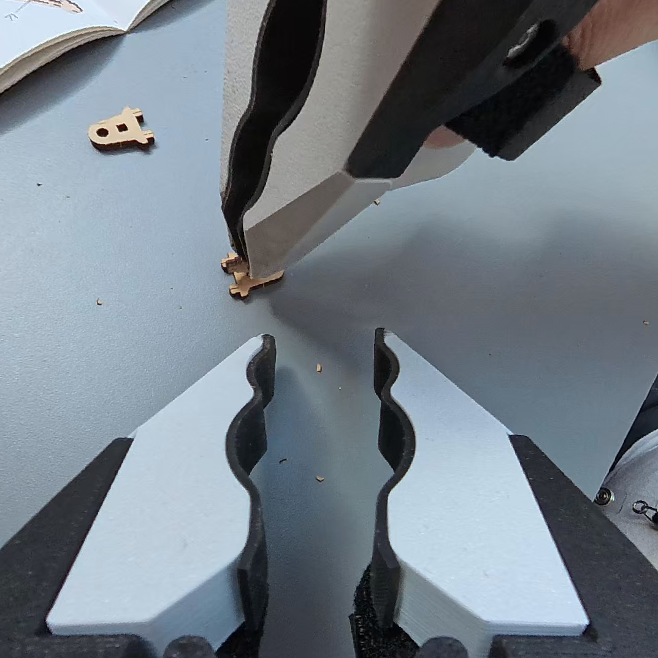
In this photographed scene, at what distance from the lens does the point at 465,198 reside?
0.208 metres

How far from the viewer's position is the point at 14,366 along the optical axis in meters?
0.146

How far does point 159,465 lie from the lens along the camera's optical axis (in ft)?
0.281

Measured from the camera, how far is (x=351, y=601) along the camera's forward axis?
0.139m

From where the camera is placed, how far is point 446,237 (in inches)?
7.82

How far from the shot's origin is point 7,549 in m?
0.070

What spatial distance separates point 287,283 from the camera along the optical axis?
176 millimetres

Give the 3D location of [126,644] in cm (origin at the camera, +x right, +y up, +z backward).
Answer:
(-2.5, -4.0, -5.7)

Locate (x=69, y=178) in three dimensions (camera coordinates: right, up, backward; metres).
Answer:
(-0.088, 0.049, -0.174)

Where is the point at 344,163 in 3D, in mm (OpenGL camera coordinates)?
(3, 32, -105)

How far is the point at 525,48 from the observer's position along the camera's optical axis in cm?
8.4

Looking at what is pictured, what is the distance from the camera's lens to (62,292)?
0.517 feet
